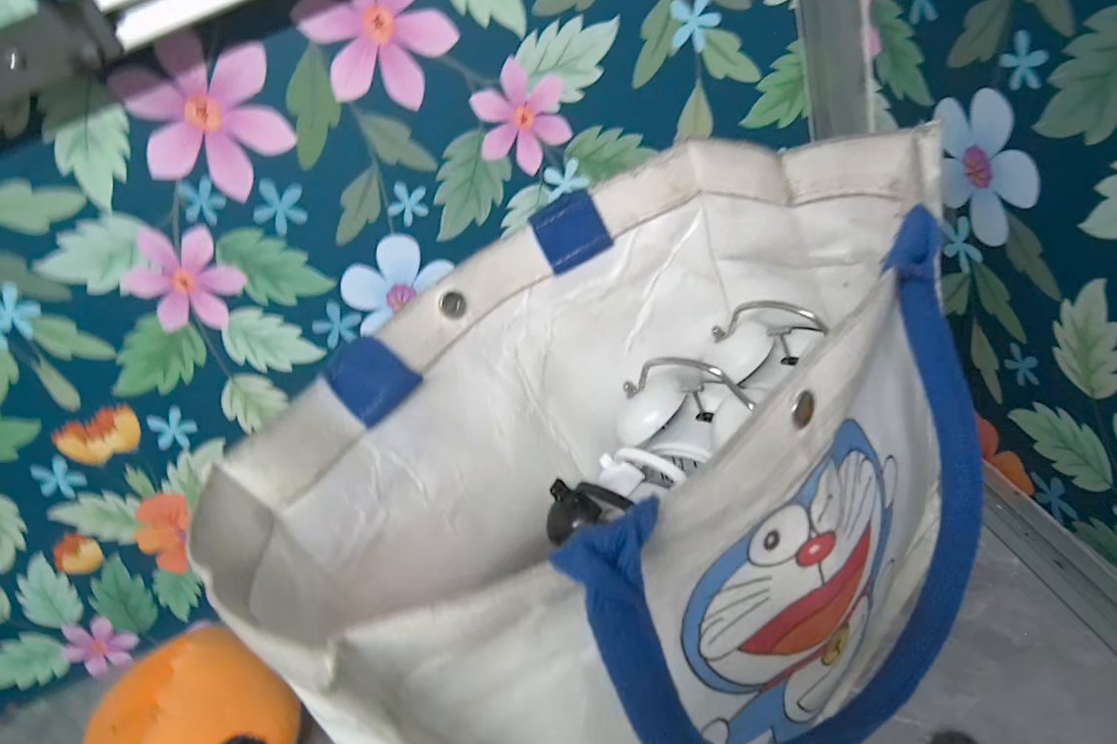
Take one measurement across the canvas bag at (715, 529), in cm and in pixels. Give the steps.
Real size ≈ 27.2 cm
Edge pixels: (465, 263), (889, 715)
Size in the image = √((889 − 465)² + (715 − 263)²) = 620 px
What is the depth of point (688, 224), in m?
0.388
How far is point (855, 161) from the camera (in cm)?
31.3
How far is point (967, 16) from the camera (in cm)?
34.7
